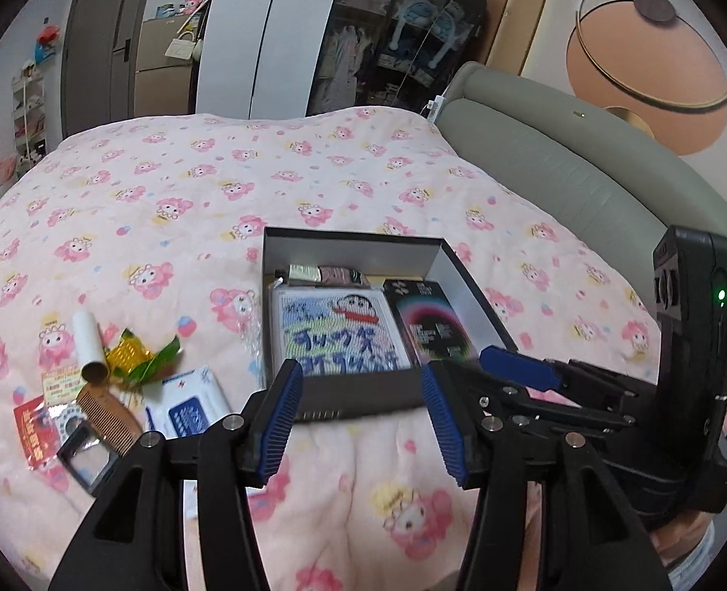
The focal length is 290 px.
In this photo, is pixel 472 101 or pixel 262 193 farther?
pixel 472 101

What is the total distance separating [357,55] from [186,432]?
7.047 feet

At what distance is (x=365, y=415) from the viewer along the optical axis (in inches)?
13.16

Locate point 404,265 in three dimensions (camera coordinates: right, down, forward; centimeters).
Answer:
(7.1, -5.2, 49.8)

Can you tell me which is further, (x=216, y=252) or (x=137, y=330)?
(x=216, y=252)

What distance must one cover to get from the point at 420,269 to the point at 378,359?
21.9cm

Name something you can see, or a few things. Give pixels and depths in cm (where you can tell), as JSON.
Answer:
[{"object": "red card", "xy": [32, 432]}, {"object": "blue-white packet", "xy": [191, 407], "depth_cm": 25.7}, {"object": "white tube", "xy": [90, 345]}, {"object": "grey padded headboard", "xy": [553, 180], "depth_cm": 75.3}, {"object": "wooden comb", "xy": [109, 418]}, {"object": "cartoon picture pack", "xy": [337, 332], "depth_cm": 37.1}]

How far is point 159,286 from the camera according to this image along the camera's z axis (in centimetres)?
36.7

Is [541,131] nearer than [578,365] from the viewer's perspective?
No

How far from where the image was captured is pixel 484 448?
6.8 cm

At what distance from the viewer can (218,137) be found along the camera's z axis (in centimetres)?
77.1

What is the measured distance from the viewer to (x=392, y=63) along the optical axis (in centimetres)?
157.1

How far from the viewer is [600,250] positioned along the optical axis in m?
0.607

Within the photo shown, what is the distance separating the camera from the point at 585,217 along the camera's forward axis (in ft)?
2.136

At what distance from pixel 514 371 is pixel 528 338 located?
330 millimetres

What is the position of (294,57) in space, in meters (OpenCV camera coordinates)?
(-0.432, -1.509, 1.368)

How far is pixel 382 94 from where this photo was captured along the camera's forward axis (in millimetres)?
1749

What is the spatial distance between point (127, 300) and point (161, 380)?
15.7cm
